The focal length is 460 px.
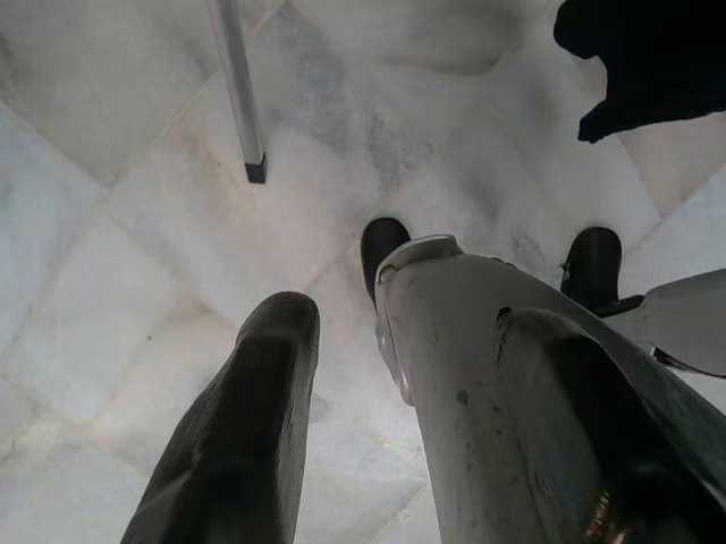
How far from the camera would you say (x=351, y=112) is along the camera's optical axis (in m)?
0.59

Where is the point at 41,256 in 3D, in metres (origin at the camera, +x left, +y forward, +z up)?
(0.428, 0.599, 0.023)

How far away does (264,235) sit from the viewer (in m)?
0.60

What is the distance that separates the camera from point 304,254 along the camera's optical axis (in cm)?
61.0

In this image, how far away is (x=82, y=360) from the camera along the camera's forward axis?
61.9 cm

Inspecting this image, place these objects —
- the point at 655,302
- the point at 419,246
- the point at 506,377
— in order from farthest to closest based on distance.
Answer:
1. the point at 655,302
2. the point at 419,246
3. the point at 506,377

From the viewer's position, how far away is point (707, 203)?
24.74 inches

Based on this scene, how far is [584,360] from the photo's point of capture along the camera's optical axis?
0.248 ft

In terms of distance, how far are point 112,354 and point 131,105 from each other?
32.9 centimetres

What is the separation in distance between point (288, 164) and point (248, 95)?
4.11 inches

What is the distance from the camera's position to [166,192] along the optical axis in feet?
1.94

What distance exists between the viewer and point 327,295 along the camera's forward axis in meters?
0.62

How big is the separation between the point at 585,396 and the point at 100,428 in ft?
2.37

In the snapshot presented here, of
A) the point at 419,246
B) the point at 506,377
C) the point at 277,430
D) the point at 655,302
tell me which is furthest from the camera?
the point at 655,302

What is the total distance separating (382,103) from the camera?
58.9 centimetres

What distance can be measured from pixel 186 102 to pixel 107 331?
1.056ft

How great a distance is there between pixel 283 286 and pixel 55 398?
0.35 metres

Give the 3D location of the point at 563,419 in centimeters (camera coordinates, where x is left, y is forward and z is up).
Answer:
(-3.1, 7.2, -2.3)

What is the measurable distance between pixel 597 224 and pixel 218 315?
20.86 inches

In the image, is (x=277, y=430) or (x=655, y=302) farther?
(x=655, y=302)

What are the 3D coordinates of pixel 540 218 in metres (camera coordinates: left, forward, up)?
(-0.236, 0.619, 0.076)

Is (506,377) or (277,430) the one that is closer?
(277,430)

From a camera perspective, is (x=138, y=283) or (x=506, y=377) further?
(x=138, y=283)
